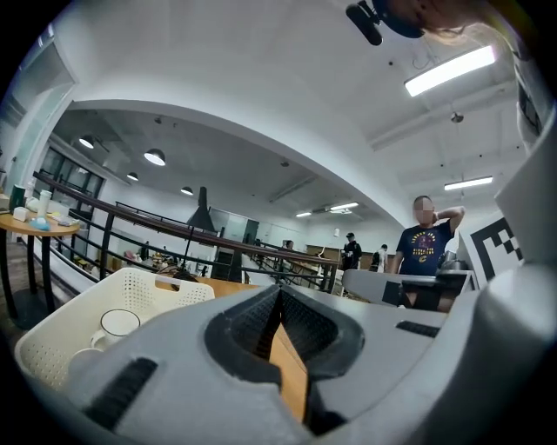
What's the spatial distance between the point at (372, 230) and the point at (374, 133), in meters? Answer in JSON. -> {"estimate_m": 3.48}
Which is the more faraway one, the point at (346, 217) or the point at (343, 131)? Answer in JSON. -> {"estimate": "point at (346, 217)"}
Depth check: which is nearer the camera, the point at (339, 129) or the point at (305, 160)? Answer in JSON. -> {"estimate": "point at (305, 160)"}
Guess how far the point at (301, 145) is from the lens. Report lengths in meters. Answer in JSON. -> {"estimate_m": 1.45}
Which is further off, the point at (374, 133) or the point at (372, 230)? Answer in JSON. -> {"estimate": "point at (372, 230)"}
